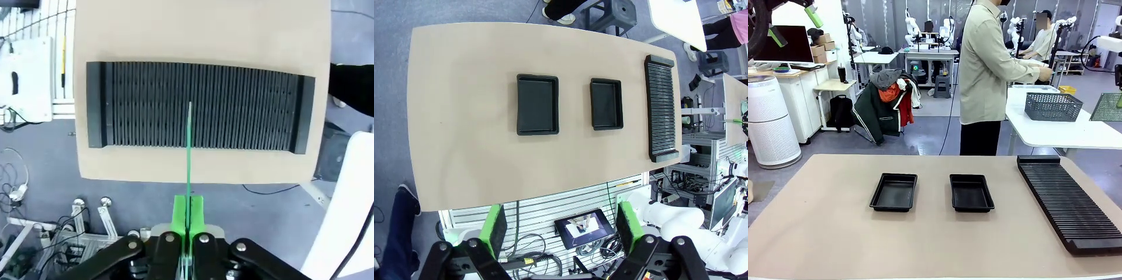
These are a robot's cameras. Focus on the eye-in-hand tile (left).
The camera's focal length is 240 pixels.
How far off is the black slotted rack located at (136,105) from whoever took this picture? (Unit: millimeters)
Roughly 487 mm
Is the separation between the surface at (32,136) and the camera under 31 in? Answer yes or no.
No
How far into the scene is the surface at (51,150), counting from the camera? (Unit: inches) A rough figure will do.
Roughly 56 in
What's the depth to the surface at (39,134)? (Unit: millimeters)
Roughly 1395 mm
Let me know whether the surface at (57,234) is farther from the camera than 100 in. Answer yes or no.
No
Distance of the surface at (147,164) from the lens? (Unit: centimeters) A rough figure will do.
Roughly 54 cm
